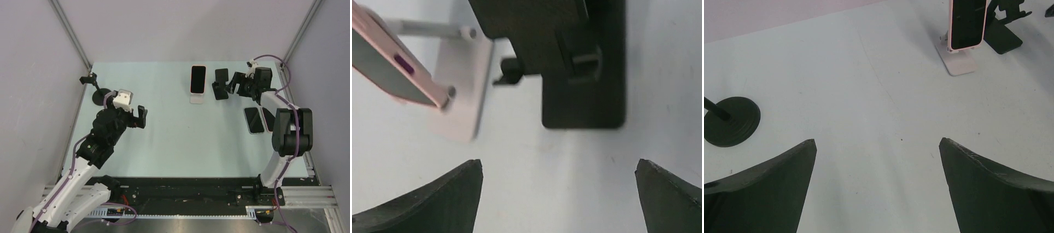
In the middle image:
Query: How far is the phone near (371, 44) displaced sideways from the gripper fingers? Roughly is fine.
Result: Left 0.12 metres
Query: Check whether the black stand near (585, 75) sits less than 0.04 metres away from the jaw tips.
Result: No
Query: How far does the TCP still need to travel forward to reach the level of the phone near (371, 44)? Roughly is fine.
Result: 0.08 metres
